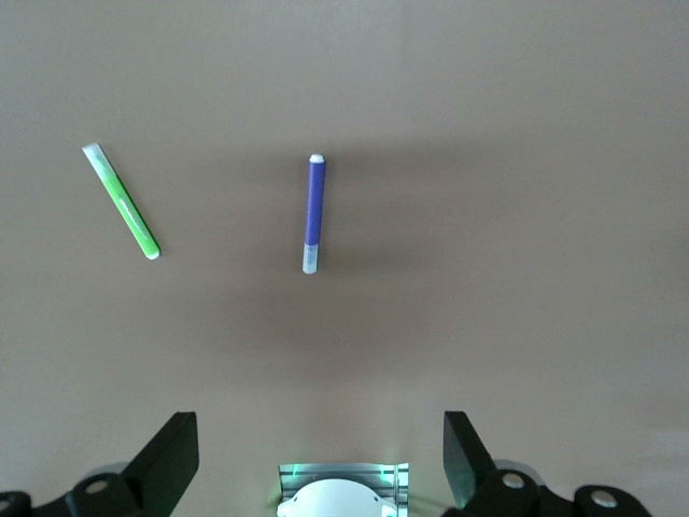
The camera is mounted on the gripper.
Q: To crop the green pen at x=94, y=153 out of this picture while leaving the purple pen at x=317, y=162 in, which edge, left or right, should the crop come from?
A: Left.
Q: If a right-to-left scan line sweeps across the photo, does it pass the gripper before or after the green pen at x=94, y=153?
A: Before.
